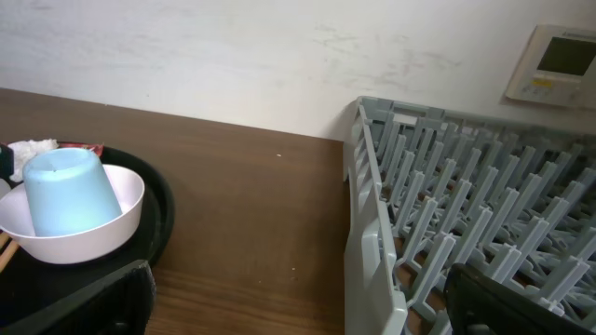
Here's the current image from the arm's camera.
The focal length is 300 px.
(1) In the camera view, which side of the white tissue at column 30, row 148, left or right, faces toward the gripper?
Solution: right
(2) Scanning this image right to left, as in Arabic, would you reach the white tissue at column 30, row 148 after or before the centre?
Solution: after
